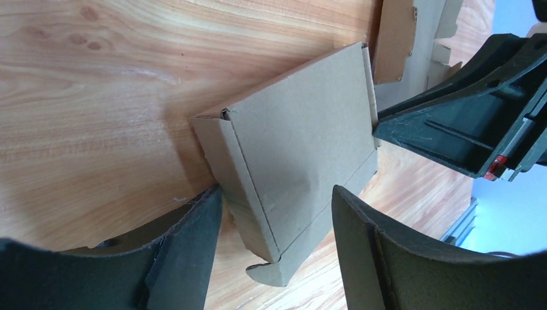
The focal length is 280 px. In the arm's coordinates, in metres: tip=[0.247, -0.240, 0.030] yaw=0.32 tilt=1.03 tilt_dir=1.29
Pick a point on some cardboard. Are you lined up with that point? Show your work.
Cardboard: at (286, 137)
Spot straight below the gripper: (275, 190)
Offset right in the picture ~ 0.000 m
Offset up in the picture ~ 0.028 m
Picture right, in the arm's axes = (cos(yaw), sin(yaw)) = (cos(0.32), sin(0.32)) = (0.949, 0.315)
Picture up, in the arm's axes = (-sin(yaw), cos(yaw)) = (-0.315, 0.949)
Move = offset right * picture right + offset up * picture up = 0.000 * (0.949, 0.315) + 0.028 * (-0.315, 0.949) = (-0.009, 0.027) m
Goal = tip + move = (0.247, -0.240) + (-0.009, 0.027) = (0.238, -0.213) m
Length of the move = sqrt((-0.009)**2 + 0.027**2) = 0.028 m
Lined up (within 0.02 m)? 0.028 >= 0.02, so no
